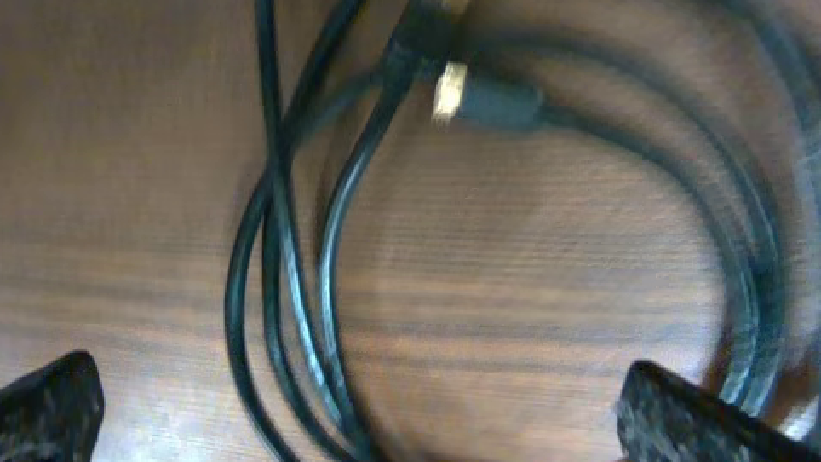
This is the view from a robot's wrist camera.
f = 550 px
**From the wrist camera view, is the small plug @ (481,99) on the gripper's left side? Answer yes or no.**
no

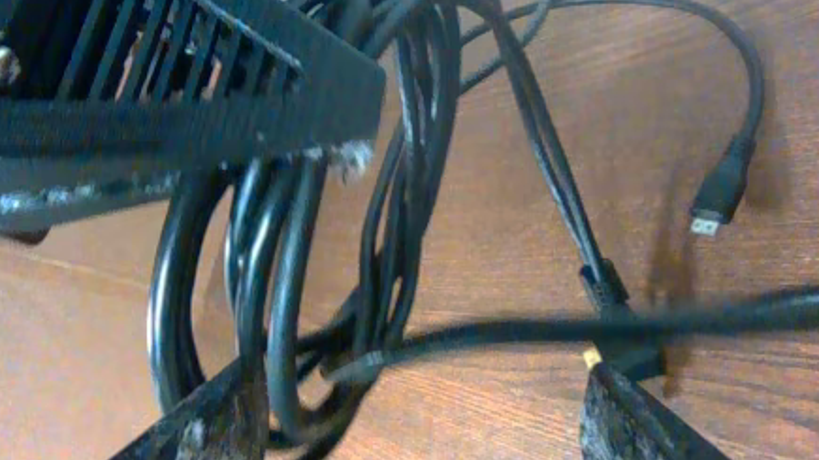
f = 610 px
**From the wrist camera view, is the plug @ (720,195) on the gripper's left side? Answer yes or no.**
no

